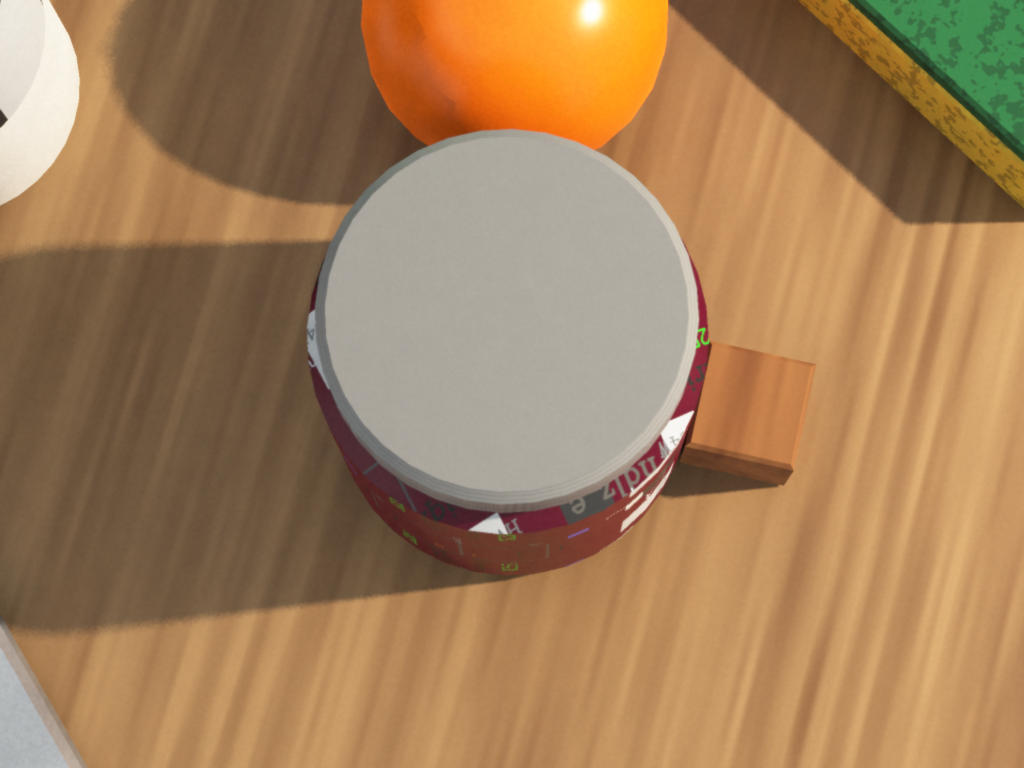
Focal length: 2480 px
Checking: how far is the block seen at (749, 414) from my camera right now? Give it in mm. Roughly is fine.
519

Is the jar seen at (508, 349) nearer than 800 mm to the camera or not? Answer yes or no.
yes

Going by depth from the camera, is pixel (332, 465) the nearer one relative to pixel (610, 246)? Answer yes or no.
no

